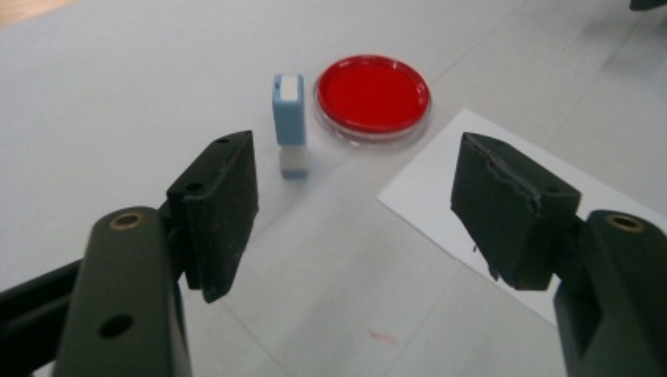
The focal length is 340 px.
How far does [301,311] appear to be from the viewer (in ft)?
0.531

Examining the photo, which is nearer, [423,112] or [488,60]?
[423,112]

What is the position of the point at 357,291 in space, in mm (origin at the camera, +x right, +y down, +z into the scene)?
(12, 51, 169)

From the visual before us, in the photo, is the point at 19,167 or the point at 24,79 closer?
the point at 19,167

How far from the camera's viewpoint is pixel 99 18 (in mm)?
289

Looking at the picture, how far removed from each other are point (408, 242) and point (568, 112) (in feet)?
0.551

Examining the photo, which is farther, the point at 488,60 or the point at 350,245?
the point at 488,60

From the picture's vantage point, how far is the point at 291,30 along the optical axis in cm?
28.9

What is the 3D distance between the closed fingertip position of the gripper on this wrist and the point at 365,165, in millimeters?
106

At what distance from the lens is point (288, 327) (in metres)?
0.158

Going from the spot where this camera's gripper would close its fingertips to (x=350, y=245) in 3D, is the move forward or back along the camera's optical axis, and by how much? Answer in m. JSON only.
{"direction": "forward", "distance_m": 0.074}

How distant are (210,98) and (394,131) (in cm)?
13.1

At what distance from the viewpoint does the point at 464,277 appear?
6.87 inches

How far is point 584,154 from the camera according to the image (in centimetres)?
22.4

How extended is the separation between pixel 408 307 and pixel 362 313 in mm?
23

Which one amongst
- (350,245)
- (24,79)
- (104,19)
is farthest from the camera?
(104,19)

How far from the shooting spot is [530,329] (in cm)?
16.2

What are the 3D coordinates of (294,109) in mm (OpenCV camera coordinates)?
(-19, -39, 167)

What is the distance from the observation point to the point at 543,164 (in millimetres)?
218

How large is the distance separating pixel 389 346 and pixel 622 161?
0.199m

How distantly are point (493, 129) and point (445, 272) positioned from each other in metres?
0.114

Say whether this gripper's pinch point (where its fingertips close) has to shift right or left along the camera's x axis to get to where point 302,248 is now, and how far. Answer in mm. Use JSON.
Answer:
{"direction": "left", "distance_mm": 21}

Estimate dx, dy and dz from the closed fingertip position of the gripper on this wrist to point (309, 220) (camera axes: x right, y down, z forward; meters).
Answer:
(-0.018, 0.022, 0.082)

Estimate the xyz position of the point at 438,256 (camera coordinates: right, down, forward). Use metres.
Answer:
(0.055, 0.036, 0.180)

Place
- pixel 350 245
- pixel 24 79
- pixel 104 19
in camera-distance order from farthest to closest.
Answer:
pixel 104 19 > pixel 24 79 > pixel 350 245

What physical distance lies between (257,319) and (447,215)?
0.116 meters

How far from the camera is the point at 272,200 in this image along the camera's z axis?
0.196m
